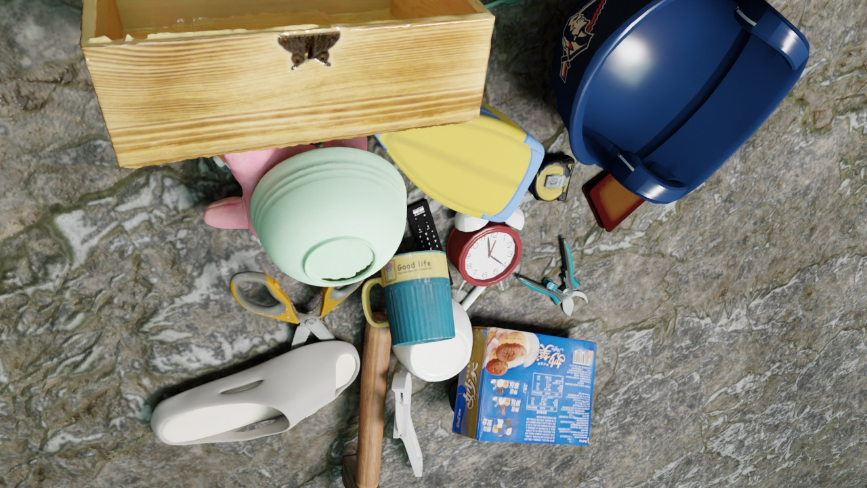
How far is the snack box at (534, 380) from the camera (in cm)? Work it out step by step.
Edges: (457, 386), (592, 386)
True span across the line of sight ≈ 19.9 cm
Apparent span = 592 − 457 = 135 px
Focal length ≈ 620 px
Depth = focal length × true span ÷ apparent span = 620 × 19.9 ÷ 135 = 91.4 cm
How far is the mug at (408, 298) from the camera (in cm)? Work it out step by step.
Edges: (410, 251), (410, 344)
True span across the line of sight ≈ 11.5 cm
Apparent span = 344 − 251 = 93 px
Depth = focal length × true span ÷ apparent span = 620 × 11.5 ÷ 93 = 76.7 cm
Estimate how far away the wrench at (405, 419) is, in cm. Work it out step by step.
Edges: (401, 369), (417, 477)
True span across the line of sight ≈ 15.7 cm
Apparent span = √((417 − 401)² + (477 − 369)²) = 109 px
Depth = focal length × true span ÷ apparent span = 620 × 15.7 ÷ 109 = 89.3 cm
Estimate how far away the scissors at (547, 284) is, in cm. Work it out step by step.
Edges: (559, 235), (570, 315)
True span across the line of sight ≈ 11.9 cm
Apparent span = √((570 − 559)² + (315 − 235)²) = 81 px
Depth = focal length × true span ÷ apparent span = 620 × 11.9 ÷ 81 = 91.1 cm
